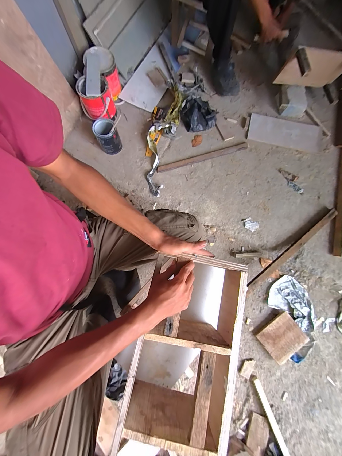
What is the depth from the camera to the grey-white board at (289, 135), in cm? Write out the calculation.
Edges: (248, 127), (321, 141)
Physical size across the line of sight ≈ 42.3 cm
Size in the image = sqrt((321 - 248)^2 + (141 - 127)^2) = 74 px
Focal length ≈ 160 px
Distance from the camera = focal length * physical size / size in the image = 160 * 42.3 / 74 = 91.5 cm
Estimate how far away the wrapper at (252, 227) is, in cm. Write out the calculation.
Edges: (244, 226), (259, 226)
Physical size across the line of sight ≈ 7.5 cm
Size in the image = 259 - 244 = 15 px
Distance from the camera = focal length * physical size / size in the image = 160 * 7.5 / 15 = 80.0 cm
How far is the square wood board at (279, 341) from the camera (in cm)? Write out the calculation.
Edges: (267, 352), (297, 325)
Physical size across the line of sight ≈ 18.2 cm
Size in the image = sqrt((297 - 267)^2 + (352 - 325)^2) = 40 px
Distance from the camera = focal length * physical size / size in the image = 160 * 18.2 / 40 = 72.8 cm
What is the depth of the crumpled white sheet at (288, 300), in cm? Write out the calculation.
Edges: (269, 289), (314, 322)
Physical size across the line of sight ≈ 26.3 cm
Size in the image = sqrt((314 - 269)^2 + (322 - 289)^2) = 56 px
Distance from the camera = focal length * physical size / size in the image = 160 * 26.3 / 56 = 75.1 cm
